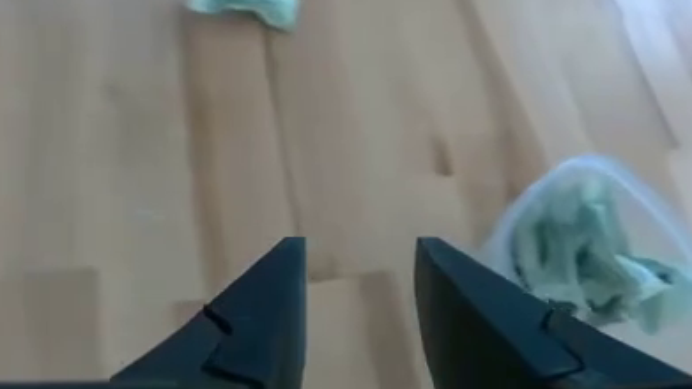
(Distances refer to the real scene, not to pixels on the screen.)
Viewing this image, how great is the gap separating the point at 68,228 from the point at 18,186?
30mm

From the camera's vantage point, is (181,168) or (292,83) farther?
(292,83)

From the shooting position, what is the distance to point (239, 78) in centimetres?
29.0

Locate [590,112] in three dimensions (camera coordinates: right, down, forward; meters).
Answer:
(0.140, -0.048, 0.335)

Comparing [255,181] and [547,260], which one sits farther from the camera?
[255,181]

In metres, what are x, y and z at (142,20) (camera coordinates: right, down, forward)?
(-0.105, -0.090, 0.288)

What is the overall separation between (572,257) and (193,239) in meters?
0.160

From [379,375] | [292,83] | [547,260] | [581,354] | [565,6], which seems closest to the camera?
[581,354]

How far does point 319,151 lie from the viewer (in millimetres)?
286

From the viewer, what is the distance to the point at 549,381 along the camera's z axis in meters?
0.063

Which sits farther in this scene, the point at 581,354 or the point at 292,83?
the point at 292,83

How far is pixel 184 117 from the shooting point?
10.85 inches

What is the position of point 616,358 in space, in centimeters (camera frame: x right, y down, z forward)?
(3.1, 1.8, 6.7)

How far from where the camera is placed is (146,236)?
252 millimetres

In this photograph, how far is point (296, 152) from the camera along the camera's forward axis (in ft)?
0.929

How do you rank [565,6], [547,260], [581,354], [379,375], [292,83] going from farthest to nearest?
[565,6] > [292,83] > [379,375] > [547,260] > [581,354]

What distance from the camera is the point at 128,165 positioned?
0.261 metres

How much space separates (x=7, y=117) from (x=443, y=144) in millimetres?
212

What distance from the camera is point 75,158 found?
0.256 meters

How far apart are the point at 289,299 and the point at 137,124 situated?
8.50 inches

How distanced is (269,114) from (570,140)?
0.550ft

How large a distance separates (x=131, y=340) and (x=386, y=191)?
135 mm

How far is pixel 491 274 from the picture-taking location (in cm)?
9.2
